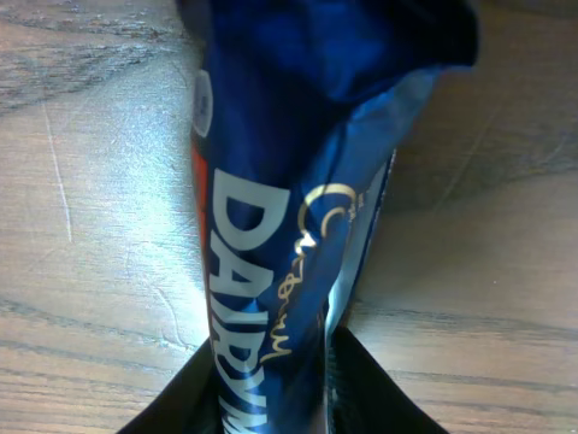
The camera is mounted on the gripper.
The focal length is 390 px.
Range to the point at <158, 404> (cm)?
6.2 cm
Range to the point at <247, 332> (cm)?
6.5 cm
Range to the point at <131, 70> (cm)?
6.6 cm
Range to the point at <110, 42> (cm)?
6.3 cm
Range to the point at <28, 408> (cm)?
12.3 cm
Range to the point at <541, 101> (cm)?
6.6 cm
